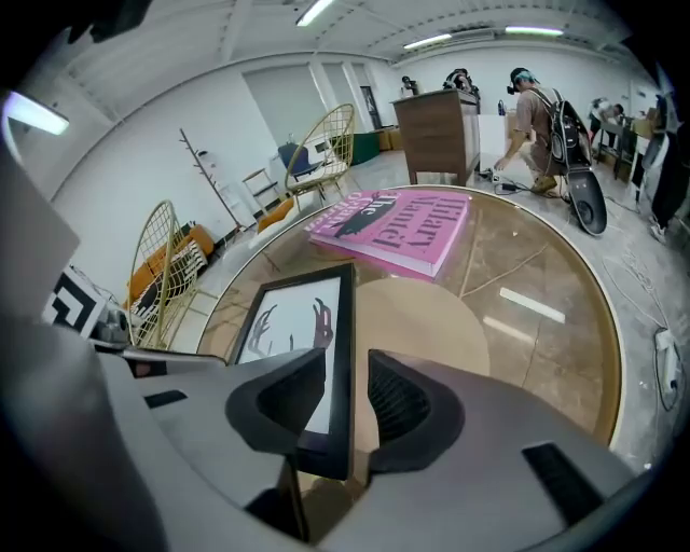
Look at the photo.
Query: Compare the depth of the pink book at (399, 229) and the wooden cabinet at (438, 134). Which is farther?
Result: wooden cabinet
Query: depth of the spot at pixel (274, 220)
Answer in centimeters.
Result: 101.0
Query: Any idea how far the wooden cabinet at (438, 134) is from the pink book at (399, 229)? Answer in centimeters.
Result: 116.3
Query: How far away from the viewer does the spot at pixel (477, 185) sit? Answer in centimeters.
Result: 107.1
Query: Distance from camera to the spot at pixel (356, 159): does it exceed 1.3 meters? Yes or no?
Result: Yes
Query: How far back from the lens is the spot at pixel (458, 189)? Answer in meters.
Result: 0.272
